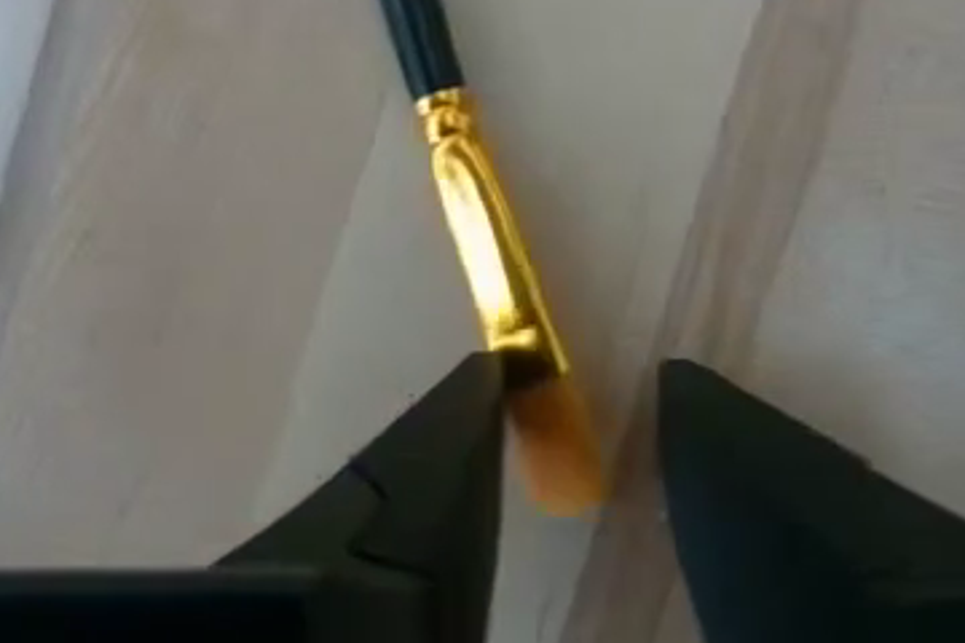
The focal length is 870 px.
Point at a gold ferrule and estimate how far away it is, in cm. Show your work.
Pixel: (521, 330)
Edge pixels: (435, 96), (527, 353)
Apparent size = sqrt((527 - 435)^2 + (353 - 96)^2) = 273 px
Actual size: about 3.4 cm
Distance = focal length * actual size / apparent size = 870 * 3.4 / 273 = 10.8 cm
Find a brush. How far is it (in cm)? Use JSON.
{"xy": [550, 408], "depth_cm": 10.5}
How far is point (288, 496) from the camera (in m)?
0.11
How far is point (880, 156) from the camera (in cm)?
10.3
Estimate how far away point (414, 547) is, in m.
0.06
